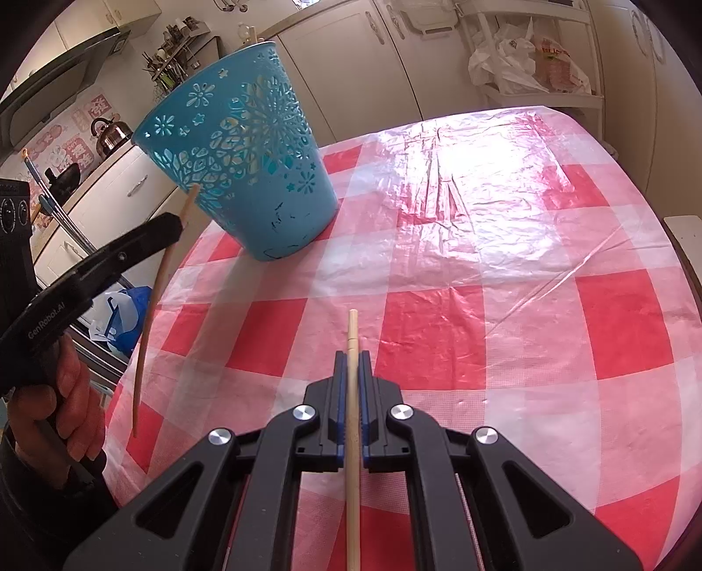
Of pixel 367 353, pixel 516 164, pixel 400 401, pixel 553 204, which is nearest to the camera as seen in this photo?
pixel 400 401

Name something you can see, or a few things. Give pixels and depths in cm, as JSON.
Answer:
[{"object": "checked tablecloth", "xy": [505, 264], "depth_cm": 13.3}]

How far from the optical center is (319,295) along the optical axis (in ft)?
0.583

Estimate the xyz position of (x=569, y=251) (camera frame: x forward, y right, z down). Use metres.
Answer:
(0.117, 0.125, -0.024)

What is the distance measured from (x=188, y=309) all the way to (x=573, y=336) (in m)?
0.308

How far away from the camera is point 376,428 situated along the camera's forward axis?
0.247 ft

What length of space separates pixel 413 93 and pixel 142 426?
1.099 metres

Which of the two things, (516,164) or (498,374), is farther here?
(516,164)

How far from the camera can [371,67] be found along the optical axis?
0.701 m

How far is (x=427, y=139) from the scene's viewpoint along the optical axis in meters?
0.252

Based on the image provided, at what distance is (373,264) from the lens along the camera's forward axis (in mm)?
174

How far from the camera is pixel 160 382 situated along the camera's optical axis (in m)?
0.191

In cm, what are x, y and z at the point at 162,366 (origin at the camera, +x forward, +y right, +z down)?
(20.4, -18.1, 6.8)

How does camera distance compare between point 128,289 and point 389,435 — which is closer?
point 389,435

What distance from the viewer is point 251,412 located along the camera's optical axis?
0.466ft

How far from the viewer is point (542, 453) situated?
2.88 inches

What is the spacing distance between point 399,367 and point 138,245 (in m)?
0.150

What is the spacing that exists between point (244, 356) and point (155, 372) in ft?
0.409
